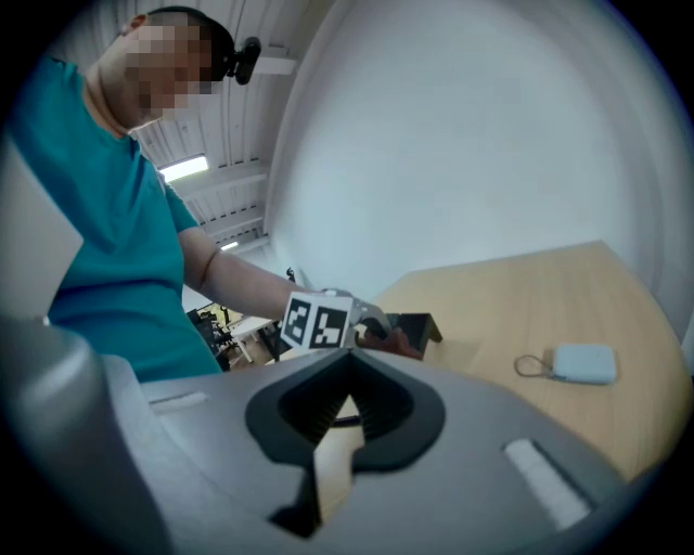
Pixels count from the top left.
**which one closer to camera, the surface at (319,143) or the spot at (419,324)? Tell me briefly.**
Should be the spot at (419,324).

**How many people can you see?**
Just one

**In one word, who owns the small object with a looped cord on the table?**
Unknown

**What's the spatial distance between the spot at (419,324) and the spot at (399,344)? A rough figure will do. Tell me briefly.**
I'd say 70 mm.

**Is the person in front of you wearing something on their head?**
Yes, they have dark headgear on with a device attached to it.

